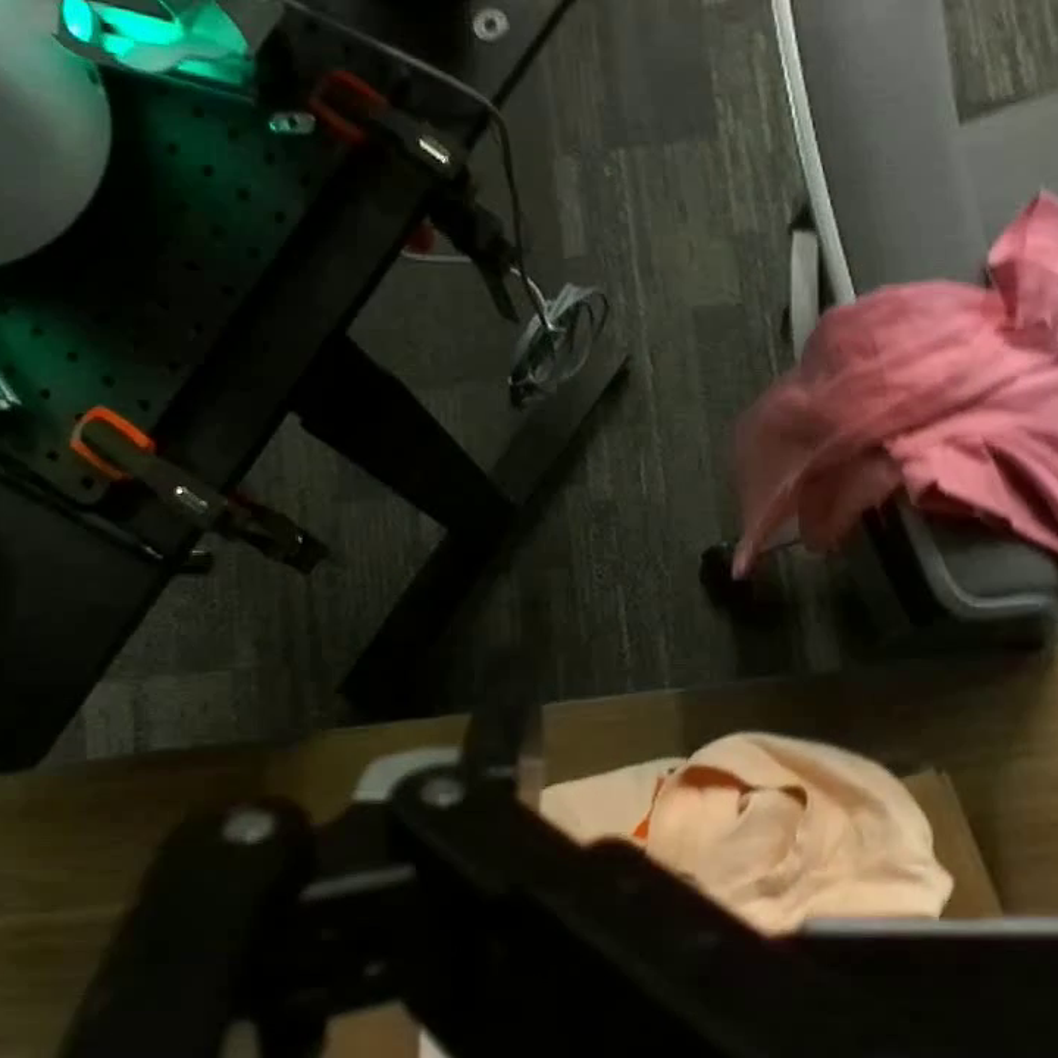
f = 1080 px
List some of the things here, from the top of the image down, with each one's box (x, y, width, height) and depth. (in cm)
1. black orange clamp: [309, 71, 210, 252], 60.0 cm
2. white cable: [401, 248, 210, 155], 103.0 cm
3. black orange clamp: [71, 407, 260, 166], 56.9 cm
4. peach cloth: [541, 733, 413, 200], 49.6 cm

